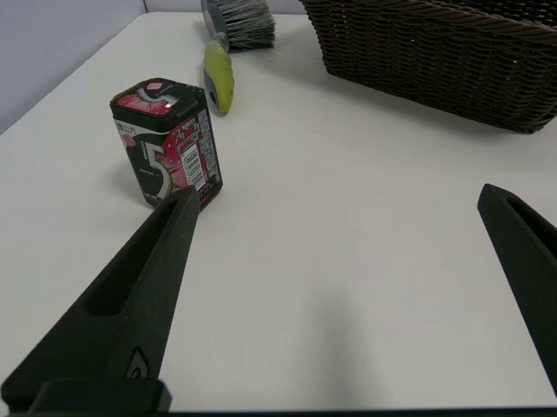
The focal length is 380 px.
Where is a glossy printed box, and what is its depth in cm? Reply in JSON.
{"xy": [168, 142], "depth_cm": 20.7}
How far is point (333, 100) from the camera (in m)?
0.388
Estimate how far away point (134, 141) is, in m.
0.215
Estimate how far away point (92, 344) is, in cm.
6.6
